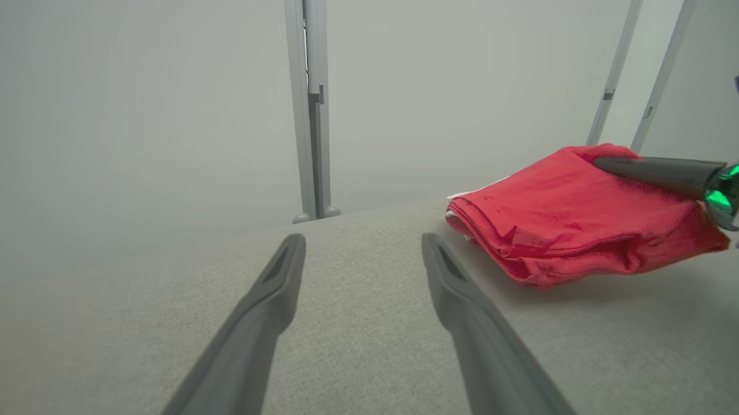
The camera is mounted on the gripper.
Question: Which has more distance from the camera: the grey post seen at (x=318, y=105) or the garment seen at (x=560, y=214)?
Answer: the grey post

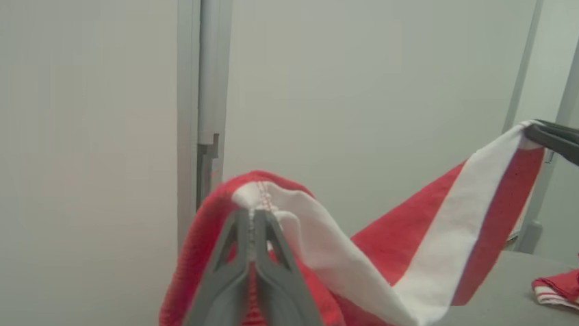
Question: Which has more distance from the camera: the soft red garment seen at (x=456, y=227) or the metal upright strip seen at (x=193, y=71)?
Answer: the metal upright strip

